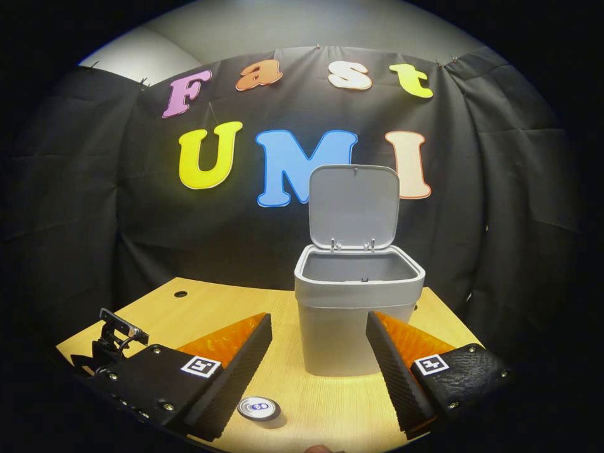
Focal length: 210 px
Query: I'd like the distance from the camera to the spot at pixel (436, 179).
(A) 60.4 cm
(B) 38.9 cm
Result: A
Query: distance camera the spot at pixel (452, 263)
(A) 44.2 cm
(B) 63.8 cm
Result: B
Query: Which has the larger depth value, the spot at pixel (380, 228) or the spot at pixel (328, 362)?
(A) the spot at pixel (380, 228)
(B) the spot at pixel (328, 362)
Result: A
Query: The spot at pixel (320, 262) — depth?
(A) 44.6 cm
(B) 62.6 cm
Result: A
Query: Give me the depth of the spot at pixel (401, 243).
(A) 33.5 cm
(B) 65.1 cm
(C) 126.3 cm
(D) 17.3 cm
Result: B
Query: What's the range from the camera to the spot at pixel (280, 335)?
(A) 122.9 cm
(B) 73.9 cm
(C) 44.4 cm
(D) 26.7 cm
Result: C
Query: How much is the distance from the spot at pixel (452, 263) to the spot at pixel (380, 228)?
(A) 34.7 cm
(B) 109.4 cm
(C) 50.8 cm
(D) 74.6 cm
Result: C
